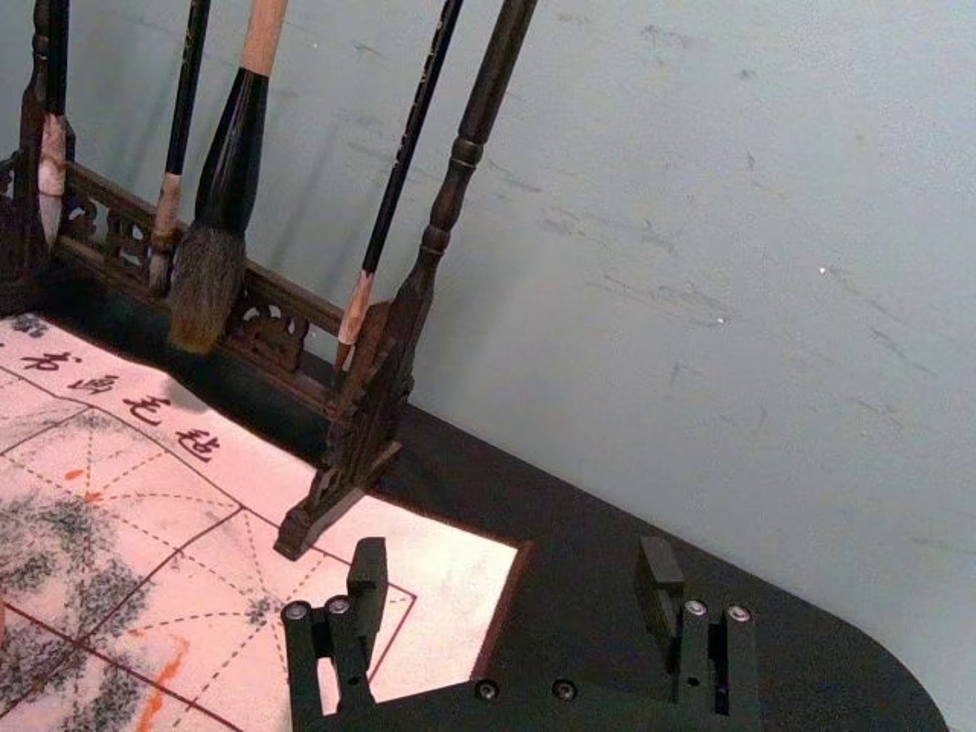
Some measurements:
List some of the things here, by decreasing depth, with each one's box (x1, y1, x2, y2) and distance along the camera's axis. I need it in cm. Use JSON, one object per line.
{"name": "dark wooden brush stand", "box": [0, 0, 535, 560], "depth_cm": 41.6}
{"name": "calligraphy brush", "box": [38, 0, 70, 249], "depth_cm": 31.9}
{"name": "calligraphy brush", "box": [149, 0, 210, 296], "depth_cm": 30.9}
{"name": "calligraphy brush", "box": [168, 0, 287, 354], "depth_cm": 28.4}
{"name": "white calligraphy felt mat", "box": [0, 316, 517, 732], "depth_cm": 24.5}

